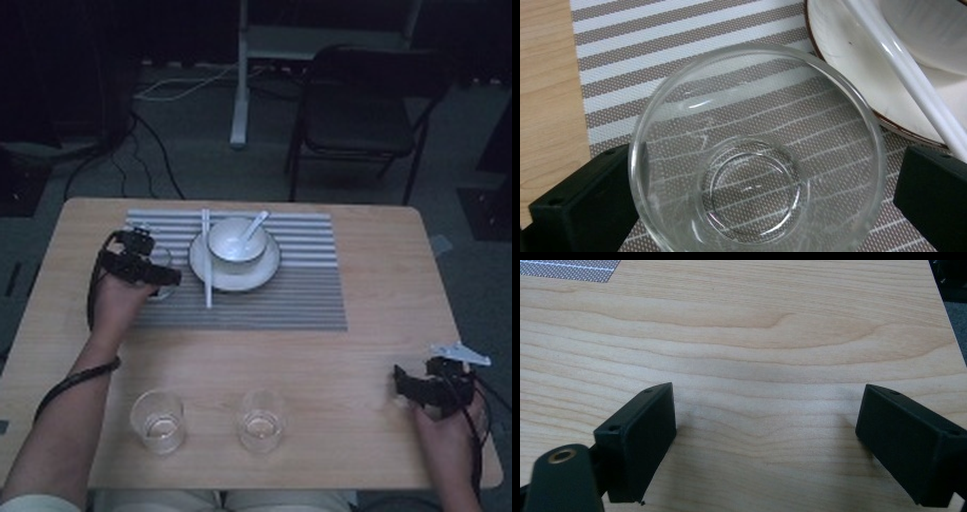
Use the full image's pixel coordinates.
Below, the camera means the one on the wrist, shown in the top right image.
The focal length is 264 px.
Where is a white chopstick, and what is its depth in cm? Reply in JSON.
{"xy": [922, 100], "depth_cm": 13.3}
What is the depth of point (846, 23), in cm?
16.8
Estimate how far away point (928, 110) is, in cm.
13.1
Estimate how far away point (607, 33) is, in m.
0.191
